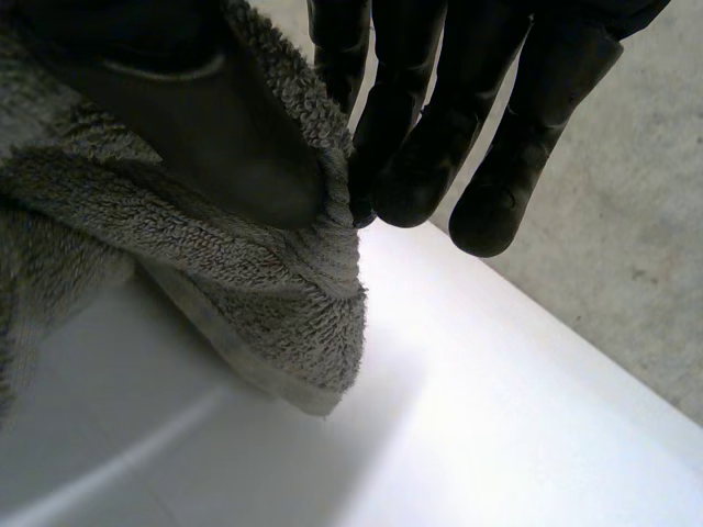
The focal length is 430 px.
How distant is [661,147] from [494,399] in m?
0.380

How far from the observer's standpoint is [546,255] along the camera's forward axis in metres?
0.579

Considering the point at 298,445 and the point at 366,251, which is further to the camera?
the point at 366,251

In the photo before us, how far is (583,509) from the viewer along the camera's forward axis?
298mm

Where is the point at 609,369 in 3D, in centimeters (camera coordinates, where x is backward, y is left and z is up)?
(-52.9, -32.3, -13.5)

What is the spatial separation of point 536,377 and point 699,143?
335 millimetres

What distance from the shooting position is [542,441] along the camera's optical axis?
340 mm

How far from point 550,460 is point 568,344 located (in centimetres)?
24.0

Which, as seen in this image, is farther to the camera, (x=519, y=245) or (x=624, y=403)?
(x=519, y=245)

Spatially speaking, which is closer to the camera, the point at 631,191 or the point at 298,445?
the point at 298,445

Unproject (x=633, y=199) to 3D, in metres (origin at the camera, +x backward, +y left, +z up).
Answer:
(-0.524, -0.349, 0.074)

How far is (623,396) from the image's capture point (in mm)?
486

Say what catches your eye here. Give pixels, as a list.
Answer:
- towel [285, 296]

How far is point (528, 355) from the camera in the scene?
0.452 m

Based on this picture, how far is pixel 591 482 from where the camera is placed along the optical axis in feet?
1.079

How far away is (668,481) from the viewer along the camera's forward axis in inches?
15.27

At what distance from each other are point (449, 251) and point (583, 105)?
0.242m

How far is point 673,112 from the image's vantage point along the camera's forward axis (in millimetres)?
493
